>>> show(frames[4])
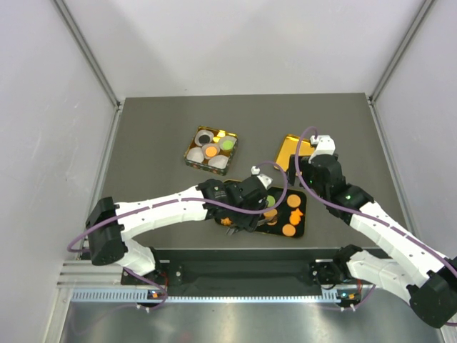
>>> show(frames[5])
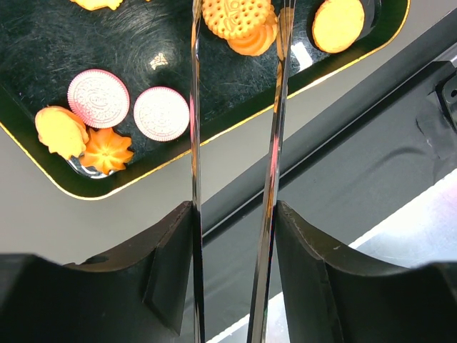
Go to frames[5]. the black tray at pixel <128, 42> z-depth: 8.2 inches
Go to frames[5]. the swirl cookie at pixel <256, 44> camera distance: 8.3 inches
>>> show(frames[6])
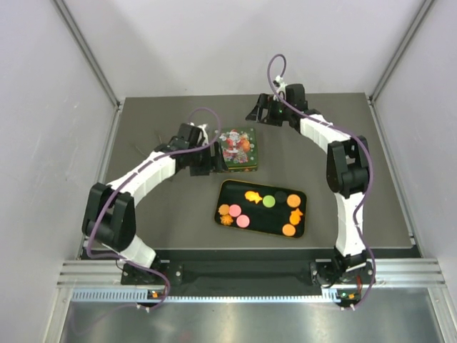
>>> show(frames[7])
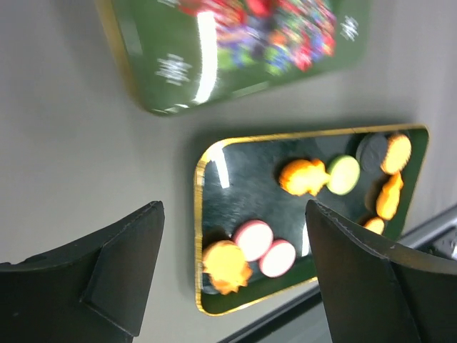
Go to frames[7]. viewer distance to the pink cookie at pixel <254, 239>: 11.0 inches
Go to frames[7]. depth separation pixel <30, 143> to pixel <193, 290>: 4.2 inches
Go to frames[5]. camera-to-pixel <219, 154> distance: 10.3 inches
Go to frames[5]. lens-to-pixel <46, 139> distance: 8.5 inches
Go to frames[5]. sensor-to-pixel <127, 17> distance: 7.9 inches
